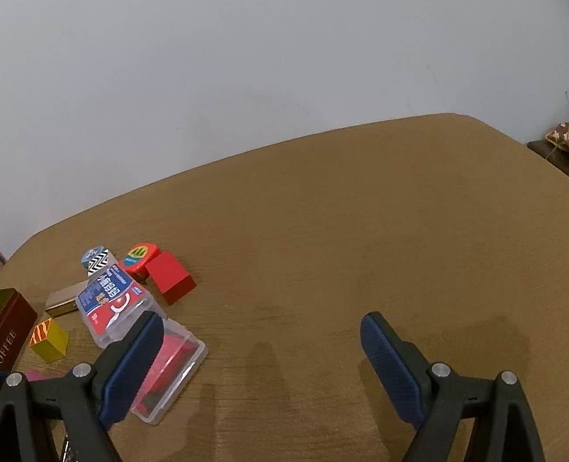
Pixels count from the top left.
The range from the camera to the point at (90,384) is 5.6 centimeters.
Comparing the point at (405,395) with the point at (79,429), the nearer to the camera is the point at (79,429).
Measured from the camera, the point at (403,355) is 7.9 centimeters away.
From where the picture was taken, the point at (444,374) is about 6.6 centimeters away.
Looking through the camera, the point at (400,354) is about 8.0 centimeters away.
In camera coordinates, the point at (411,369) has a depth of 7.2 centimeters.
